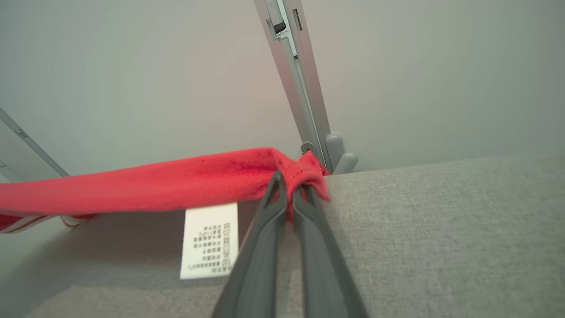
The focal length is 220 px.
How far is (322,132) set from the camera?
45.5 cm

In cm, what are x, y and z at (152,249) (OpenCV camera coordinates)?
(-11.5, 8.2, 19.1)

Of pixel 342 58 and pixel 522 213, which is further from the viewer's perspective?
pixel 342 58

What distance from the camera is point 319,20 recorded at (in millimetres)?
328

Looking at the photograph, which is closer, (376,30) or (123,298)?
(123,298)

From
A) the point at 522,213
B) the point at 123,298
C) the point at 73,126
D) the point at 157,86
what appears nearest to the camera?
the point at 522,213

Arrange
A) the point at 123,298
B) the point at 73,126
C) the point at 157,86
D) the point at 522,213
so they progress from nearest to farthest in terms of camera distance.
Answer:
the point at 522,213 < the point at 123,298 < the point at 157,86 < the point at 73,126

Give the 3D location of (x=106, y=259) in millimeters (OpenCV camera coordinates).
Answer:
(-166, 97, 200)

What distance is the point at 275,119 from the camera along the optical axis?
0.455 metres

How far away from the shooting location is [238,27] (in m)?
0.351

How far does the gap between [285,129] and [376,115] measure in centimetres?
18.0

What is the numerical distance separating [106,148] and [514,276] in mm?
814

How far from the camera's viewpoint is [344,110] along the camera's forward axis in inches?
15.94

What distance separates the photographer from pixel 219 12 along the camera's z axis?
34.1 centimetres

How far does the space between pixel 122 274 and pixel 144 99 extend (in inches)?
16.47

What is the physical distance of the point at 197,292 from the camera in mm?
143

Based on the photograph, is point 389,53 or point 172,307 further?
point 389,53

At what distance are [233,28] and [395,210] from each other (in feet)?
1.175

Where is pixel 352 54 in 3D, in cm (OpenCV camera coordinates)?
(11.3, -16.4, 34.1)

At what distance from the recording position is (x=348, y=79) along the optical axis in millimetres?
366

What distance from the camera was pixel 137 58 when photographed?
416 mm

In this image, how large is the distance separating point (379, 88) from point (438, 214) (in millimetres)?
287

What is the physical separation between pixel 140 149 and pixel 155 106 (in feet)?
0.572
